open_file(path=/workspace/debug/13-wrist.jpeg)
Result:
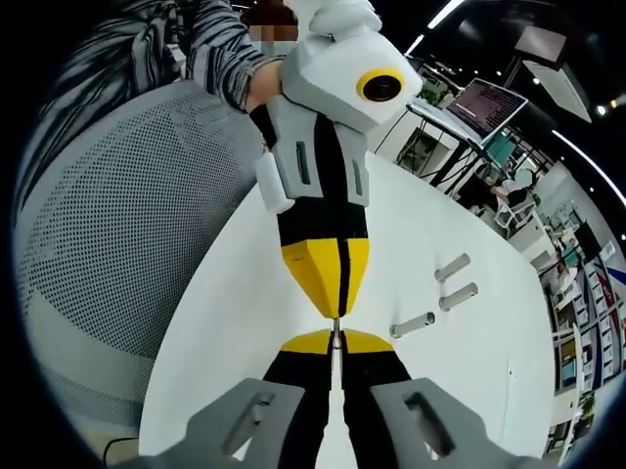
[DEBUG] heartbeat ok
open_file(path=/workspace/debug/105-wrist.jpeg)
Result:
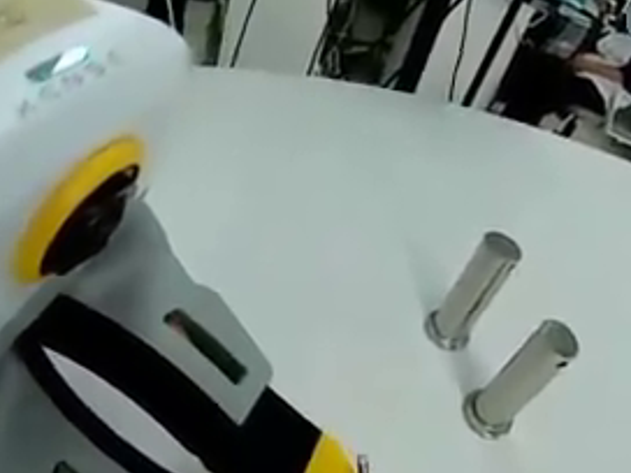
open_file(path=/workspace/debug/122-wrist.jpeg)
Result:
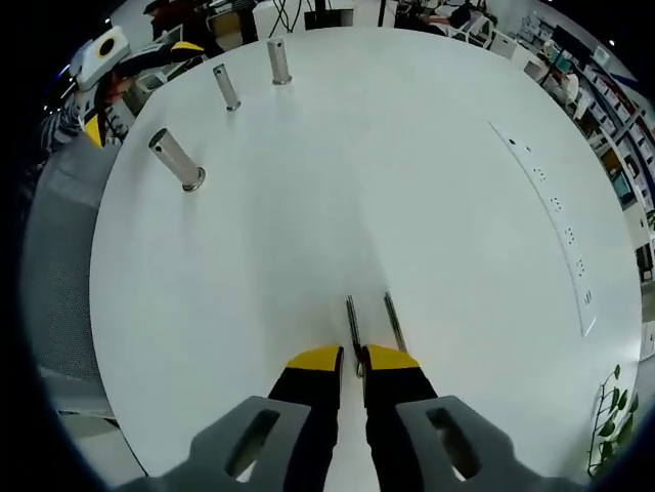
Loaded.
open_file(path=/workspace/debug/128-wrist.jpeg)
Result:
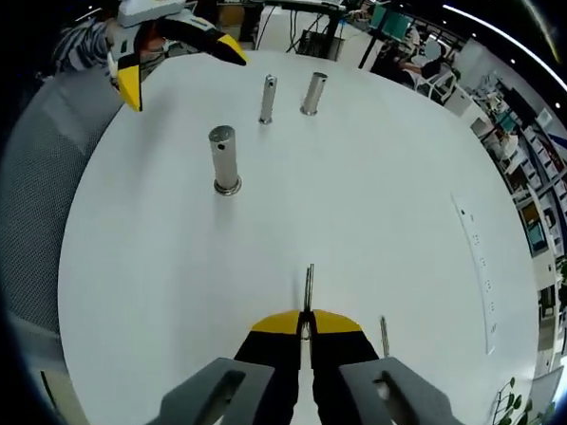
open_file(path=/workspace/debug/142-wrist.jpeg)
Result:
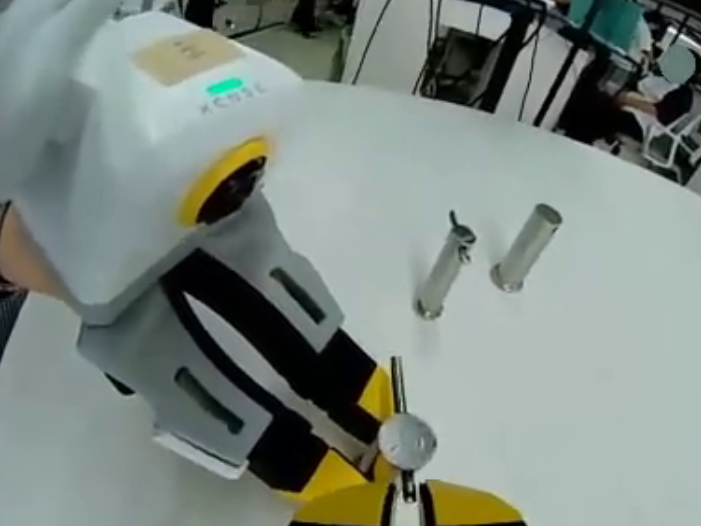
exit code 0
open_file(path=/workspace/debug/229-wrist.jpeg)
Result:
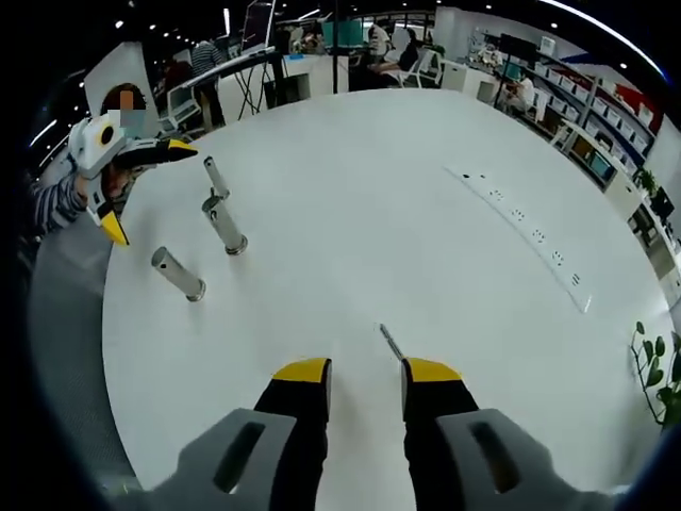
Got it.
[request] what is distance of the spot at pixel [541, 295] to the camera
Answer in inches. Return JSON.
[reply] {"answer_in": 7.2}
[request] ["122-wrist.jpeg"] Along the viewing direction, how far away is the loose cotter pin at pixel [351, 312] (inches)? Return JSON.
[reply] {"answer_in": 5.1}
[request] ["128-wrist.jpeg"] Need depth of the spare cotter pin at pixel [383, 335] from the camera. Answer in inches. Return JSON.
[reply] {"answer_in": 5.6}
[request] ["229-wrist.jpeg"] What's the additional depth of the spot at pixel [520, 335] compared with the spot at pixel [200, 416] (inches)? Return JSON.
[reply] {"answer_in": 1.6}
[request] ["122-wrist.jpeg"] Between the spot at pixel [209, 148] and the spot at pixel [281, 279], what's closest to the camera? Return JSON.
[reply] {"answer": "spot at pixel [281, 279]"}
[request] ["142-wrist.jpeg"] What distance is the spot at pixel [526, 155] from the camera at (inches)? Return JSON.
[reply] {"answer_in": 16.4}
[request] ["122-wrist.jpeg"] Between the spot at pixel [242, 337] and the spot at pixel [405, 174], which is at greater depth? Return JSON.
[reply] {"answer": "spot at pixel [405, 174]"}
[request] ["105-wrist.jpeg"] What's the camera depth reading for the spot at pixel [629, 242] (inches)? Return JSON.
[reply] {"answer_in": 15.6}
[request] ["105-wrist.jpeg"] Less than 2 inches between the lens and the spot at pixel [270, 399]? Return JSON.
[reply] {"answer": false}
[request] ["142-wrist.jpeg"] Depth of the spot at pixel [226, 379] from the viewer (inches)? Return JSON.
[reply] {"answer_in": 4.5}
